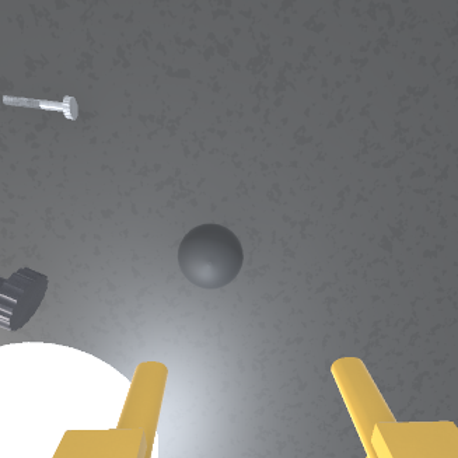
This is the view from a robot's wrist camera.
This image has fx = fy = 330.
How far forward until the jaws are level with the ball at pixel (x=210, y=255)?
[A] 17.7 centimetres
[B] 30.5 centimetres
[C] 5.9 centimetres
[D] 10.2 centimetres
C
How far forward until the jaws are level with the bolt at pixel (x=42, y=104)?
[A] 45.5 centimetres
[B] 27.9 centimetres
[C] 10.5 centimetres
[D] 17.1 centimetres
C
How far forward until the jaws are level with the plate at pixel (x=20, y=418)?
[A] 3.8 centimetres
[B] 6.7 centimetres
B
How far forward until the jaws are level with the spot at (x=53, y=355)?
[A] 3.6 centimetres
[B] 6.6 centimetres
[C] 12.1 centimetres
B
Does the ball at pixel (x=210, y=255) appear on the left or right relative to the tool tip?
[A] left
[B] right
A
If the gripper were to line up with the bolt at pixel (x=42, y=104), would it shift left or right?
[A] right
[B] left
B
